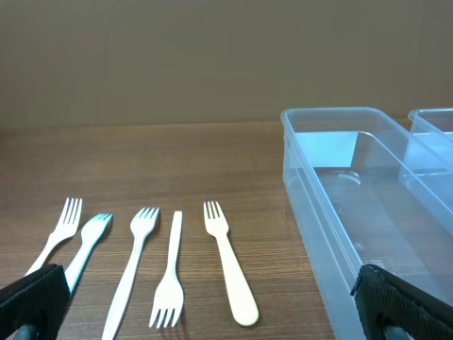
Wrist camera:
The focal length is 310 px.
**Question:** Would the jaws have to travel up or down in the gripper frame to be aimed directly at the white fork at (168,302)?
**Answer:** down

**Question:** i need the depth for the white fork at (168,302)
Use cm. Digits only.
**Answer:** 27.6

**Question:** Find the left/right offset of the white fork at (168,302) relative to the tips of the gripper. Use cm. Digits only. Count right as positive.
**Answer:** -4.1

